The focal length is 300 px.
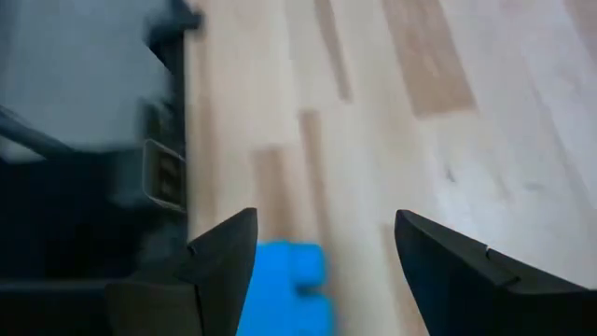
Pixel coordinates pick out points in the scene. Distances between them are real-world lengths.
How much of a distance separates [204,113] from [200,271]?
0.226m

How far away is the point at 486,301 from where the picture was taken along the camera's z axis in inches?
2.41

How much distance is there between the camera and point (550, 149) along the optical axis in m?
0.209

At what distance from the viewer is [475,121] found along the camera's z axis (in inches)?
8.83

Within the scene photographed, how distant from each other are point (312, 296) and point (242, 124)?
148mm

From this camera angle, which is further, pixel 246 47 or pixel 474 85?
pixel 246 47

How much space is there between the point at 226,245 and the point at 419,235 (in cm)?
5.4

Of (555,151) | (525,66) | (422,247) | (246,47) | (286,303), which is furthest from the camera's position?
(246,47)

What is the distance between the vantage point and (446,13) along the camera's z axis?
255 mm

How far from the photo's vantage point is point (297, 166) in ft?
0.782

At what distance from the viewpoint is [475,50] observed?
24.1 cm

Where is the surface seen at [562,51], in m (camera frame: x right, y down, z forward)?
(0.201, -0.090, 0.228)

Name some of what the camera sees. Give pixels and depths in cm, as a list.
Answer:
- block (284, 289): 18.3 cm

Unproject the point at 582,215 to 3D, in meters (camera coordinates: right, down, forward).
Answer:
(0.185, 0.030, 0.195)

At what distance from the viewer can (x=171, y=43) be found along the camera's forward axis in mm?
299

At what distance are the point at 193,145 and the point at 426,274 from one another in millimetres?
223

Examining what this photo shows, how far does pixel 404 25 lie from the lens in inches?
10.19

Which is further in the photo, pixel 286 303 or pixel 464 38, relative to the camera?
pixel 464 38
